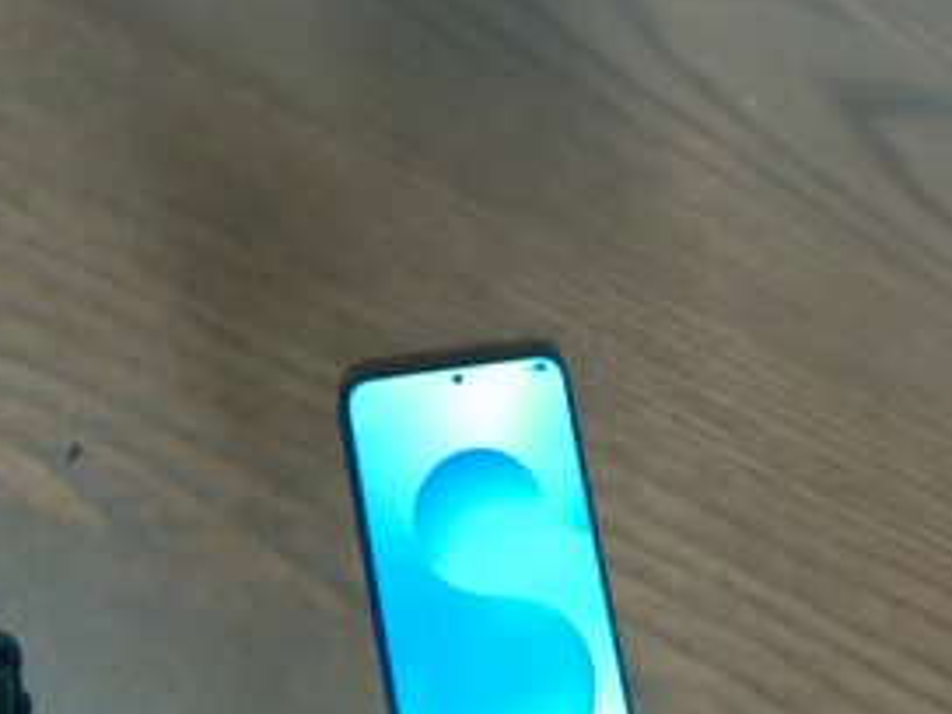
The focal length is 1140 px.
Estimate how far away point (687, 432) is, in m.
0.40
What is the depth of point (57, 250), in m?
0.33
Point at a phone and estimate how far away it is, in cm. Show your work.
Location: (470, 481)
Opposite edges: (378, 637), (609, 597)
Size in pixels = sqrt((609 - 378)**2 + (637 - 597)**2) = 234 px
Physical size ~ 7.4 cm
Depth = focal length * physical size / size in pixels = 1140 * 7.4 / 234 = 36.1 cm
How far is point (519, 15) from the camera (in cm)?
40.7
